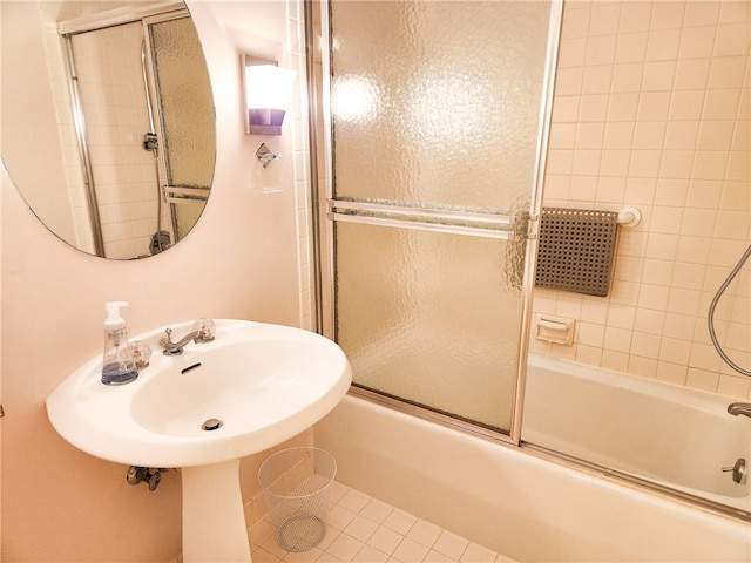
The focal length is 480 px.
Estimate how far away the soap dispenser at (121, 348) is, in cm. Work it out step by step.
Endpoints: (119, 301), (119, 385)
Real size: about 19.0 cm
Size in pixels = 385 - 301 = 84 px
Depth = focal length * real size / size in pixels = 480 * 19.0 / 84 = 108.6 cm
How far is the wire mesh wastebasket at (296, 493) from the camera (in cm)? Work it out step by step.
Endpoints: (296, 446), (296, 553)
Real size: about 37.9 cm
Size in pixels = 553 - 446 = 107 px
Depth = focal length * real size / size in pixels = 480 * 37.9 / 107 = 170.0 cm
